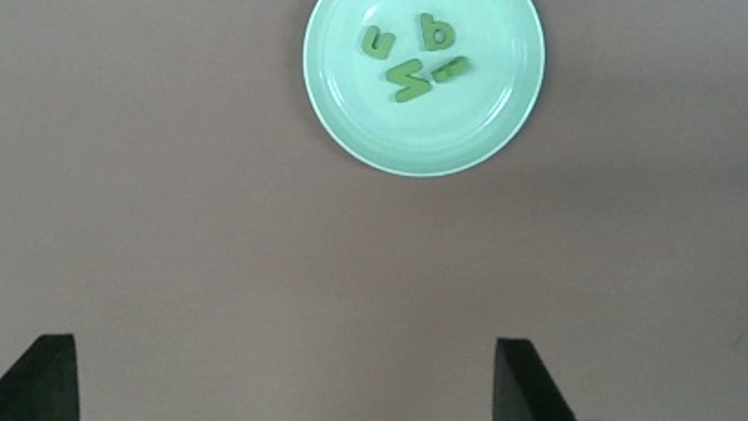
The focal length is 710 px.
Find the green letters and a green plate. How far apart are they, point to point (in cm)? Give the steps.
Green letters: pixel (439, 35), depth: about 60.6 cm
Green plate: pixel (507, 11), depth: about 59.3 cm
Offset in the image plane: about 5.8 cm
Depth offset = 60.6 - 59.3 = 1.3 cm
Distance = sqrt(offset in the image plane^2 + depth offset^2) = sqrt(5.8^2 + 1.3^2) = 5.9 cm
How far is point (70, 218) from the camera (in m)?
0.663
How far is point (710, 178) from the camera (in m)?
0.621
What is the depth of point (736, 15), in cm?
59.5
